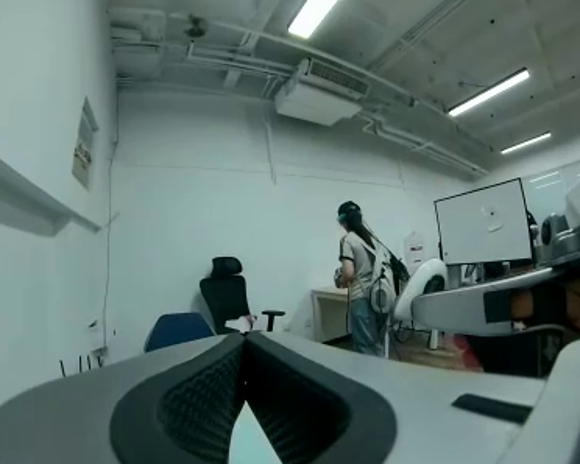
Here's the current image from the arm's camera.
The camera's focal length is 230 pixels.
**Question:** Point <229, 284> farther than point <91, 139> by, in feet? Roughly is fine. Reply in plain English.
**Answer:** By about 3 ft.

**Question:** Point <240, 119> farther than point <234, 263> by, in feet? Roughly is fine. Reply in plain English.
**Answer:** By about 1 ft.

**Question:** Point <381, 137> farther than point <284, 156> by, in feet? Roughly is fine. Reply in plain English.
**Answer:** By about 4 ft.

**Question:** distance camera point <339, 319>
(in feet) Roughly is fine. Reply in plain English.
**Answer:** Roughly 9 ft from the viewpoint.

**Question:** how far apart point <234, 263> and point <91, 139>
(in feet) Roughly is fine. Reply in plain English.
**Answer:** Straight line: 5 ft.

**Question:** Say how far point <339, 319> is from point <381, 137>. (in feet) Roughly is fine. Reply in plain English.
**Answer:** 10 ft

